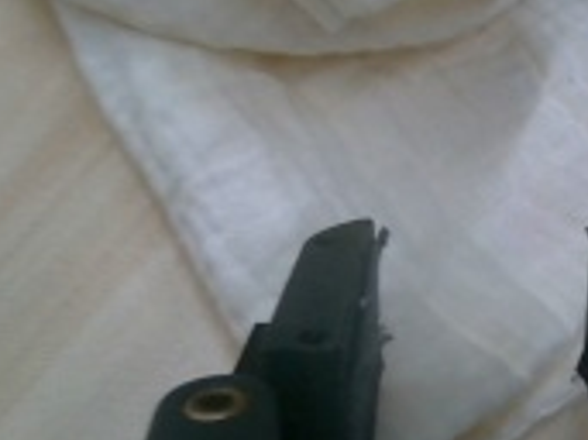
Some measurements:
Q1. At what distance from the camera does the spot at <266, 207> appear, in cm?
A1. about 13.2cm

Q2. Kindly provide the distance between the spot at <551, 91> and the spot at <266, 207>. Answer in cm.
A2. about 7.5cm

Q3. Tell me the distance from the camera to the spot at <551, 91>. Answer in cm.
A3. about 16.3cm

Q4. What's the range from the camera to the spot at <218, 187>, in cm?
A4. about 13.6cm

Q5. Say the depth of the spot at <531, 376>. Answer in cm.
A5. about 11.9cm

Q6. Estimate the distance from the camera to the spot at <551, 122>. Answer in cm.
A6. about 15.7cm

Q7. In this picture, how far from the camera is the spot at <156, 5>, in cm?
A7. about 16.4cm

